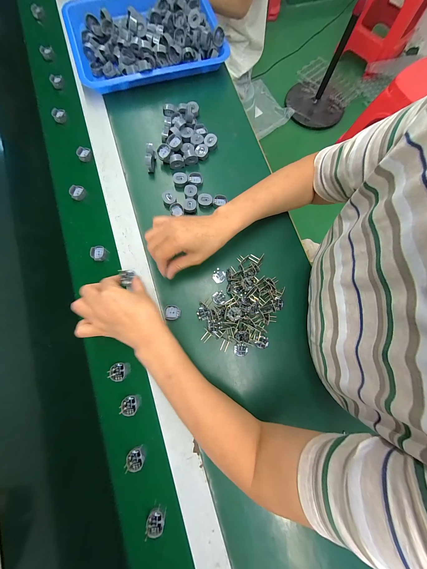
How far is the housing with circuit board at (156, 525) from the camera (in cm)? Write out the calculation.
Edge pixels: (157, 506), (153, 539)
Real size: about 4.9 cm
Apparent size = sqrt((157 - 153)^2 + (539 - 506)^2) = 33 px
Focal length: about 210 px
Depth = focal length * real size / apparent size = 210 * 4.9 / 33 = 31.2 cm
